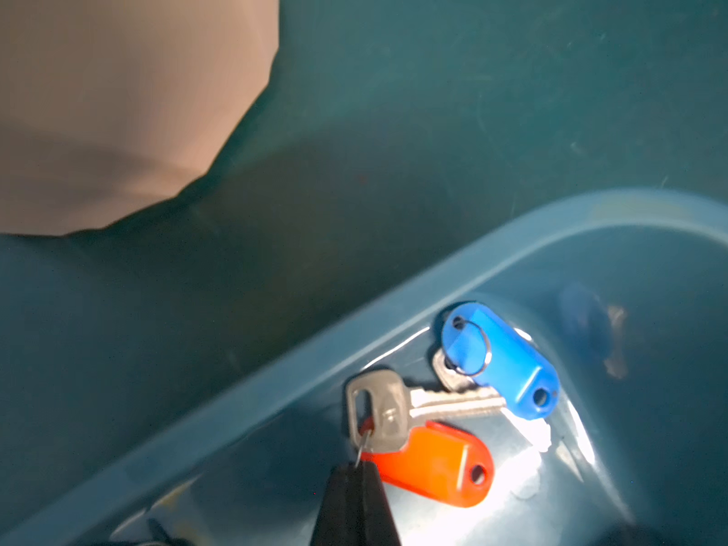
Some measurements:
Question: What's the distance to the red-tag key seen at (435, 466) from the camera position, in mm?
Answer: approx. 94 millimetres

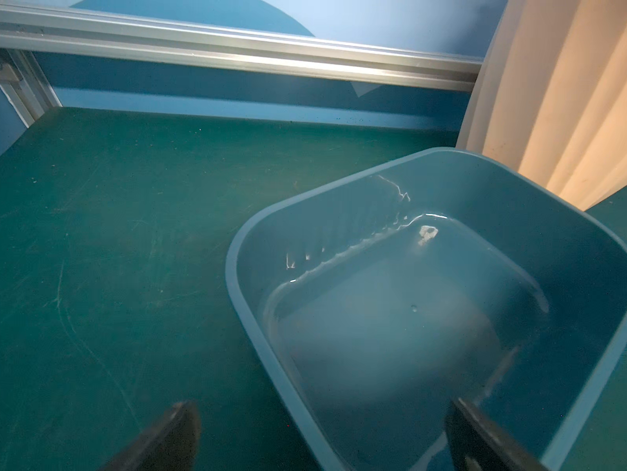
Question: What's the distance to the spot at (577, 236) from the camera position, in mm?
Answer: approx. 178 millimetres

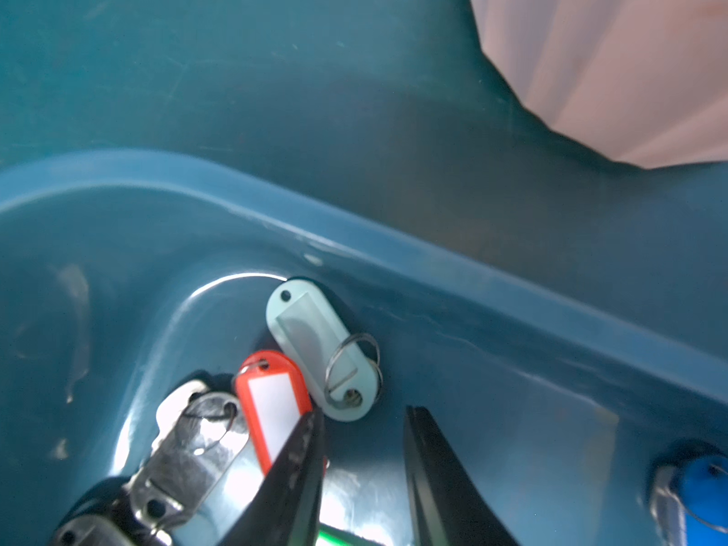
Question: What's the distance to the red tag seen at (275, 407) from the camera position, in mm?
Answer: approx. 95 millimetres

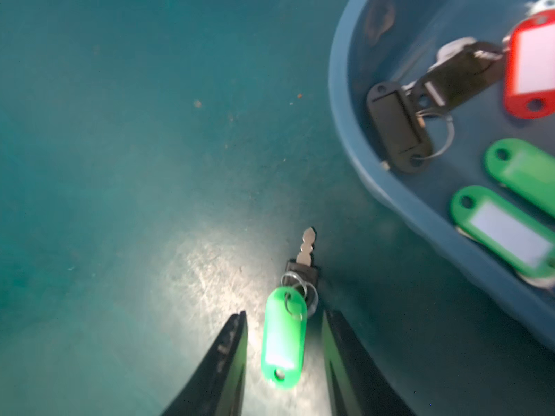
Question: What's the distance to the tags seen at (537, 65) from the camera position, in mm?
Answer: approx. 110 millimetres

